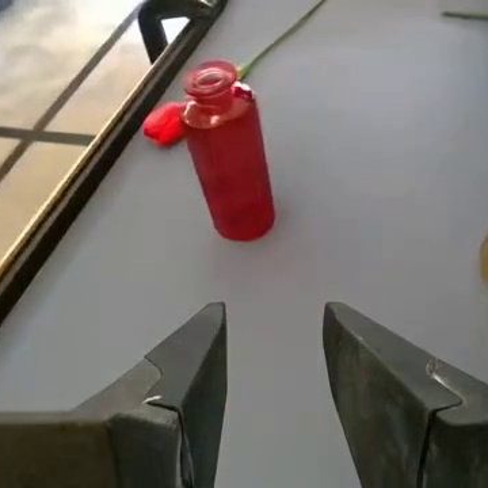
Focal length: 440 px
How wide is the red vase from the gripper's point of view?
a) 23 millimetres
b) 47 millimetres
b
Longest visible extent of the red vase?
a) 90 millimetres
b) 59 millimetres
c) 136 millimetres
c
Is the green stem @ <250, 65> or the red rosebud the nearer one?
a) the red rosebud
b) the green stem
a
